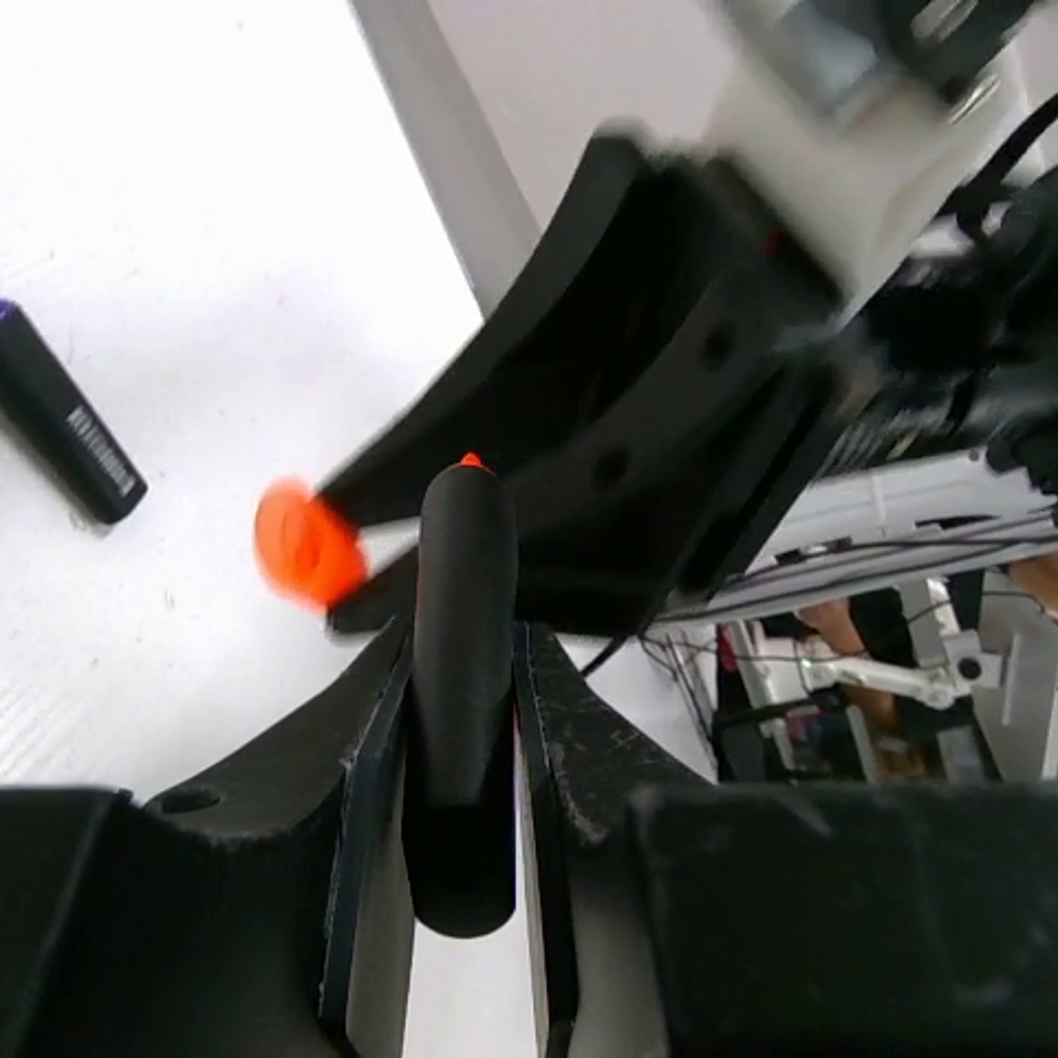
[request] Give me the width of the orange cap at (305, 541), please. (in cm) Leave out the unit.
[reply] 2.9
